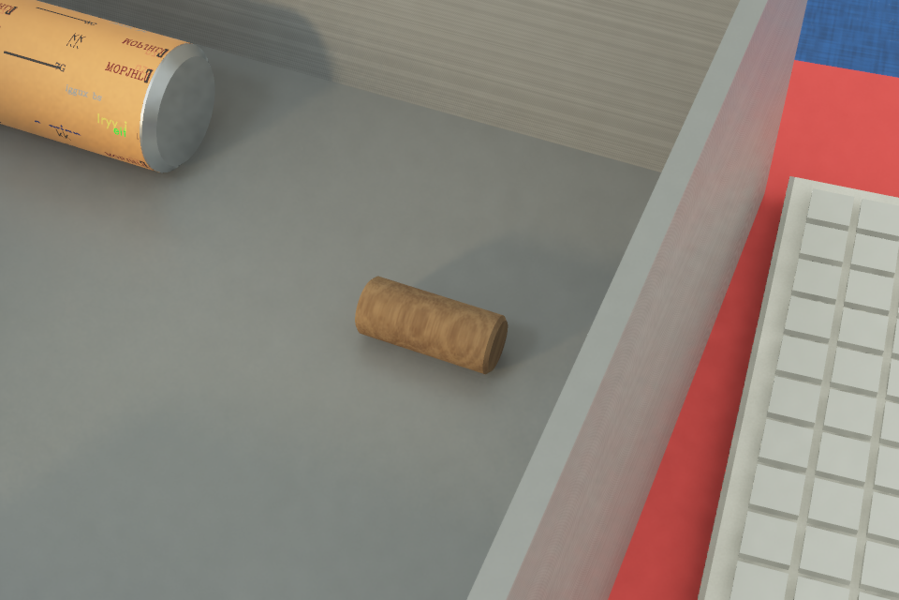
The segment joining the cylinder at pixel (431, 324) and the point at (715, 156) has a length of six inches.
Between the point at (715, 156) and the point at (21, 303), the object deeper in the scene is the point at (21, 303).
From the viewpoint of this photo, the cylinder at pixel (431, 324) is twenty inches away.
The z-distance from the camera to the point at (811, 187) is twenty-two inches.
The photo places the point at (166, 124) at a depth of twenty-two inches.
The point at (802, 224) appears at a camera distance of twenty-one inches.
The camera is separated from the point at (714, 599) by seventeen inches.
The range from the camera to the point at (480, 137) is twenty-three inches.
